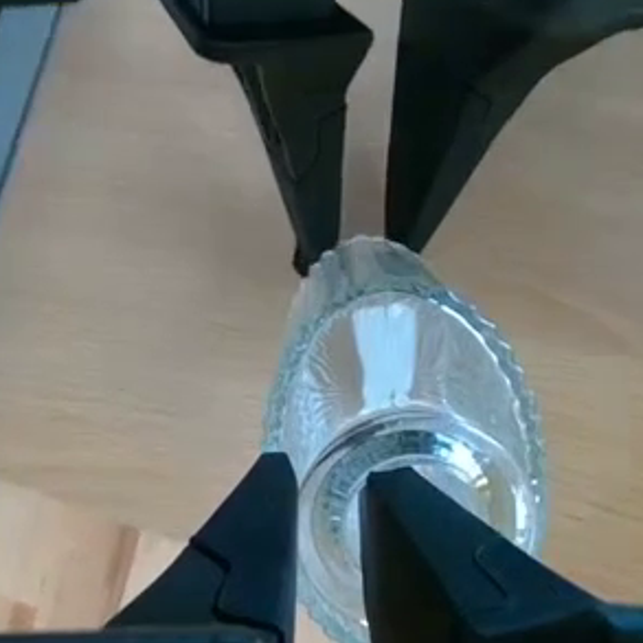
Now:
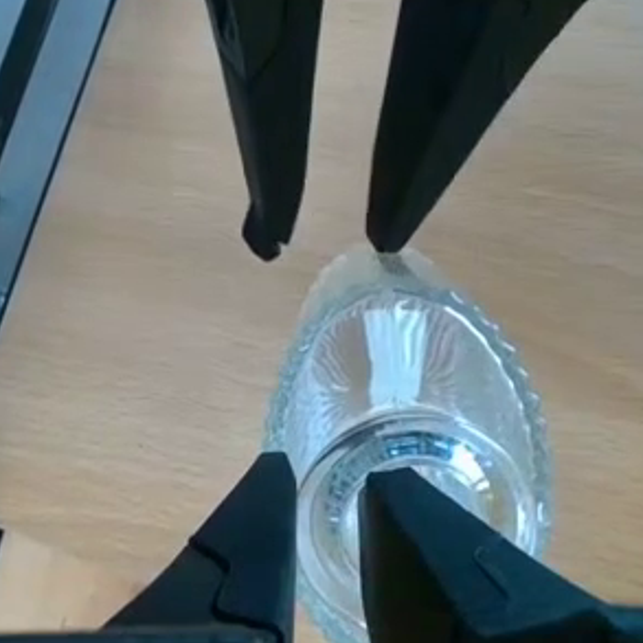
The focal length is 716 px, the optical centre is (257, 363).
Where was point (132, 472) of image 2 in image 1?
[111, 416]
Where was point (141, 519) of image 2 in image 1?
[121, 461]
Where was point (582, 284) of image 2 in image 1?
[546, 220]
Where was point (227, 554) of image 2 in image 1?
on the gripper
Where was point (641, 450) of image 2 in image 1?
[602, 379]
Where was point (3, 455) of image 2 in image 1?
out of view
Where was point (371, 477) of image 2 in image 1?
on the gripper
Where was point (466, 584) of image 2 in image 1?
on the gripper
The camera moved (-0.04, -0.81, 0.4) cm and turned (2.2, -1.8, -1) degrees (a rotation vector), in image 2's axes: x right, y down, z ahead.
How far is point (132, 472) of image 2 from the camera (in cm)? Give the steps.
Match in image 1: (111, 416)
Lens distortion: small
Without the rotation = (111, 416) rotated by (-2.2, 1.8, 1) degrees = (133, 441)
Disparity in y = 441 - 472 = -31 px
Pixels from centre = 441 - 363 = 78 px
Depth = (focal length * move down - pixels from centre * move ahead) / disparity = (716 * (-0.81) - 78 * 0.4) / (-31) = (-579.96 - 31.2) / (-31) = -611.16 / (-31) = 19.7 cm
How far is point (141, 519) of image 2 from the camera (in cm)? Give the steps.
Match in image 1: (121, 461)
Lens distortion: small
Without the rotation = (121, 461) rotated by (-2.2, 1.8, 1) degrees = (142, 486)
Disparity in y = 486 - 519 = -33 px
Pixels from centre = 486 - 363 = 123 px
Depth = (focal length * move down - pixels from centre * move ahead) / disparity = (716 * (-0.81) - 123 * 0.4) / (-33) = (-579.96 - 49.2) / (-33) = -629.16 / (-33) = 19.1 cm
